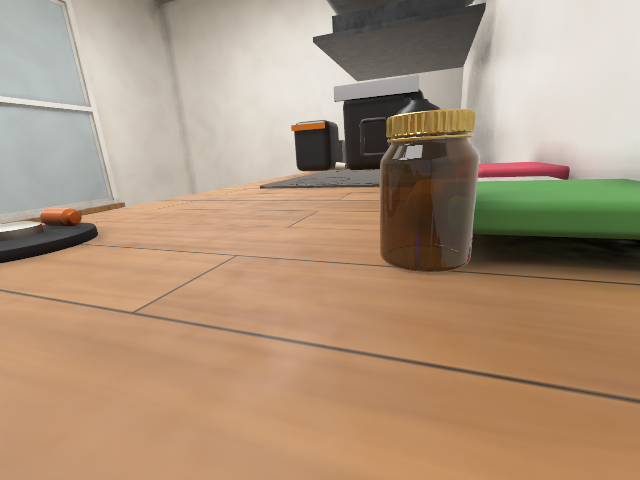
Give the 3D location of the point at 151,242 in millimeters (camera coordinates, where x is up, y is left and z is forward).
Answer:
(-3, 212, 376)

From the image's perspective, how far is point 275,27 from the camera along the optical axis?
9.626ft

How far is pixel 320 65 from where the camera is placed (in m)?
2.89

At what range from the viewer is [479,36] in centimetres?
145.3

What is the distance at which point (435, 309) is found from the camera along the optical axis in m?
0.18

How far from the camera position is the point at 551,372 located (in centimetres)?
12.8

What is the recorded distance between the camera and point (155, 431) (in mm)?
111

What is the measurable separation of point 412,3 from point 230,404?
1.56 metres

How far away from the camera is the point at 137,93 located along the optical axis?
10.005 feet

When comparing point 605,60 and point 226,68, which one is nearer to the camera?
point 605,60

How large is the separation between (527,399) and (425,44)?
166.2cm

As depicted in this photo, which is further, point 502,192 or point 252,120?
point 252,120

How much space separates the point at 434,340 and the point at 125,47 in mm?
3884

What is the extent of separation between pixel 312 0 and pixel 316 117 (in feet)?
3.29

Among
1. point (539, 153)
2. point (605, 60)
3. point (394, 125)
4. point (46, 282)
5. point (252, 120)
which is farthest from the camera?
point (252, 120)

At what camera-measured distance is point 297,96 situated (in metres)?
3.05

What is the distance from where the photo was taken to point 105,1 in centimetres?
271.8

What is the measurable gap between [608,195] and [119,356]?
34.4cm

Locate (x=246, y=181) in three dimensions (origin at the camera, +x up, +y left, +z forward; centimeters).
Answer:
(68.8, 86.4, 352.2)

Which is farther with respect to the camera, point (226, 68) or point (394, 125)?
point (226, 68)

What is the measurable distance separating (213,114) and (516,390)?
385.2 centimetres

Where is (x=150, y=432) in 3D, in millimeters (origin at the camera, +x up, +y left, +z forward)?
(-71, 62, 110)

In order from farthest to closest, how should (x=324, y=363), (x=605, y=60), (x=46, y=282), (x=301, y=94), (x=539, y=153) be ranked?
(x=301, y=94) > (x=539, y=153) > (x=605, y=60) > (x=46, y=282) > (x=324, y=363)
